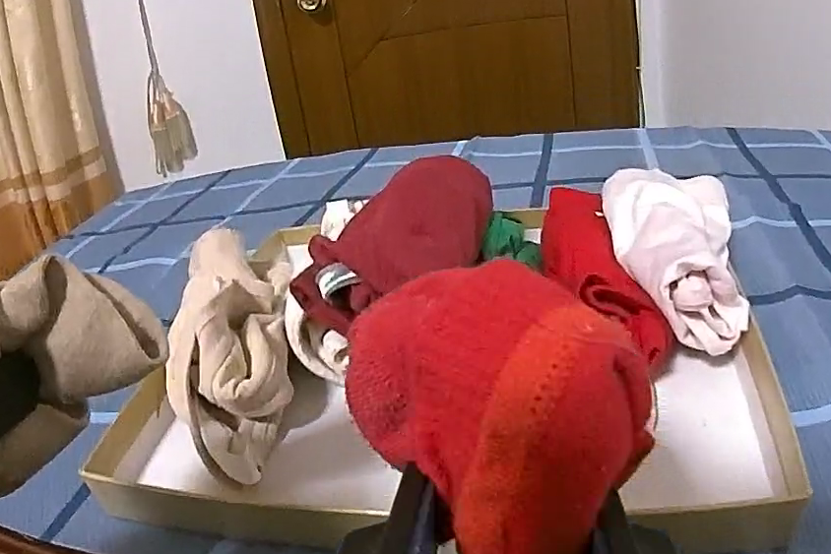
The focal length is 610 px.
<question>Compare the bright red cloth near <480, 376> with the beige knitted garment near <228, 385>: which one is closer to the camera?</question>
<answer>the bright red cloth</answer>
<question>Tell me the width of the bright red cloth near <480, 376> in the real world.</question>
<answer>Around 2.2 inches, I'd say.</answer>
